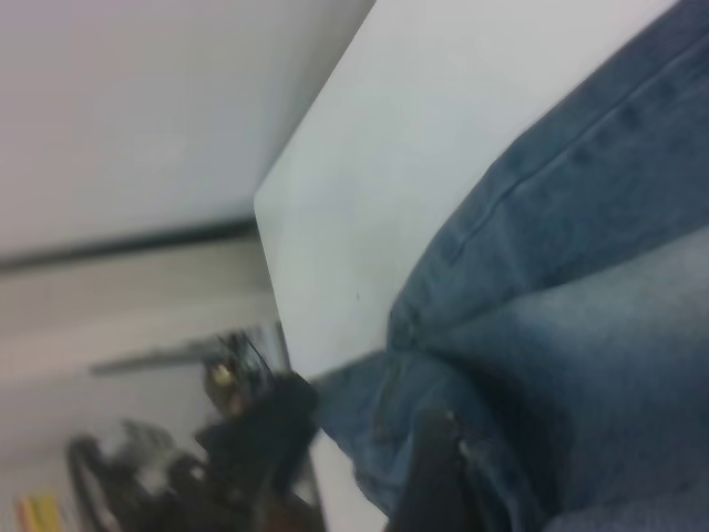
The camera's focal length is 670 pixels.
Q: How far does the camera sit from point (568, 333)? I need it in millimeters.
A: 269 mm
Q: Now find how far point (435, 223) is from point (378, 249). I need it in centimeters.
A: 10.3 cm
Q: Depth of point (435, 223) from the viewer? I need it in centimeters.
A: 39.4 cm
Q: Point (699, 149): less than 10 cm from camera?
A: no
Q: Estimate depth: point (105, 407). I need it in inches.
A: 106.2 in
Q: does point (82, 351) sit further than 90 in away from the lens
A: no
